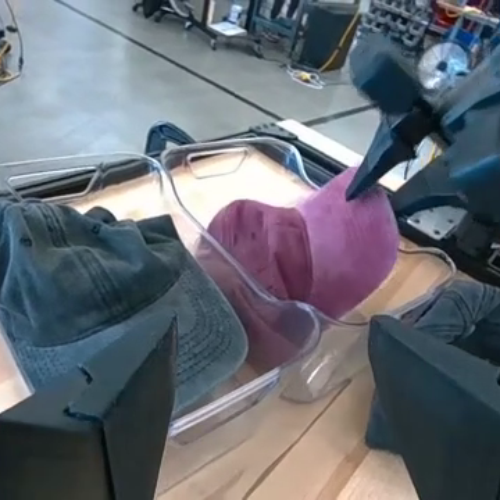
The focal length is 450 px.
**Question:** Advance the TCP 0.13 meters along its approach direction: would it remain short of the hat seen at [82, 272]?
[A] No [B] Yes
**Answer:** [B]

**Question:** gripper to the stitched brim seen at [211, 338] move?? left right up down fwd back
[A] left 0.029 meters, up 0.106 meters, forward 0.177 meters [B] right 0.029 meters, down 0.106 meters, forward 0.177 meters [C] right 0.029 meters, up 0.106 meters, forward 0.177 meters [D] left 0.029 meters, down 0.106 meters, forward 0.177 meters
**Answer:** [D]

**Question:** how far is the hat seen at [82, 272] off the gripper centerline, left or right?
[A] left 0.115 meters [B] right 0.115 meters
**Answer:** [A]

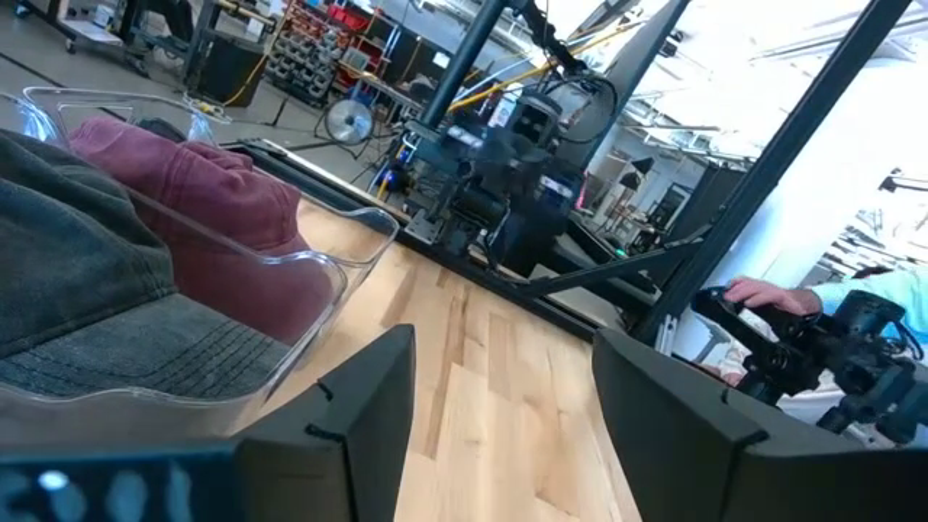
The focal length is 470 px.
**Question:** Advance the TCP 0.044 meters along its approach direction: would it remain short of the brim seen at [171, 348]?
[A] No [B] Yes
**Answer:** [B]

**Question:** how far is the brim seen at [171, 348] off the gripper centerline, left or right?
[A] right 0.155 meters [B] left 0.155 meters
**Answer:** [B]

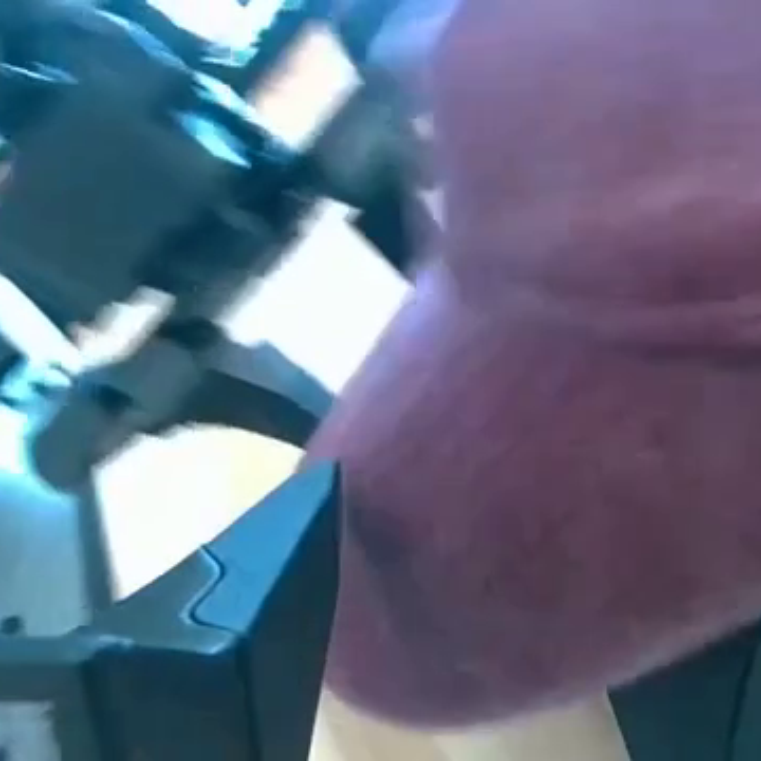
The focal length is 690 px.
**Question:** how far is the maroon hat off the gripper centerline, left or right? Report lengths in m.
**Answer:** Right 0.017 meters

